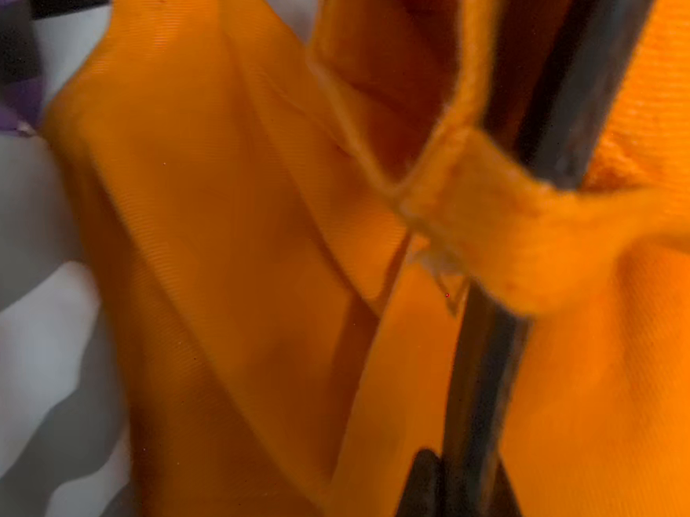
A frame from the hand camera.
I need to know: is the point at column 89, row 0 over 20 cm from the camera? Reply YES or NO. YES
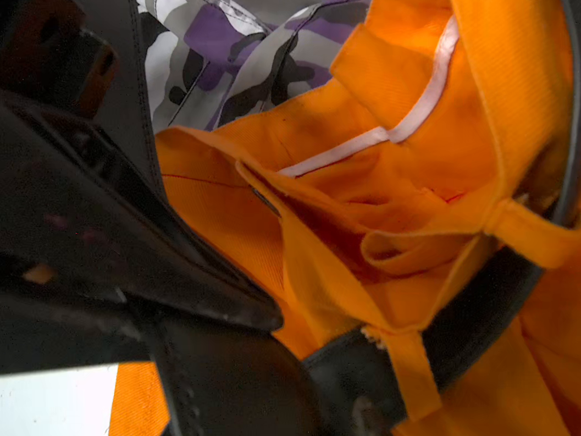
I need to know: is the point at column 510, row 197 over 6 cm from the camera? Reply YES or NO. YES
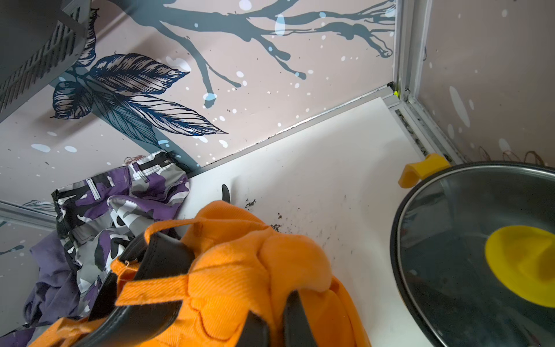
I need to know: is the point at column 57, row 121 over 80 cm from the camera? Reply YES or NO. NO
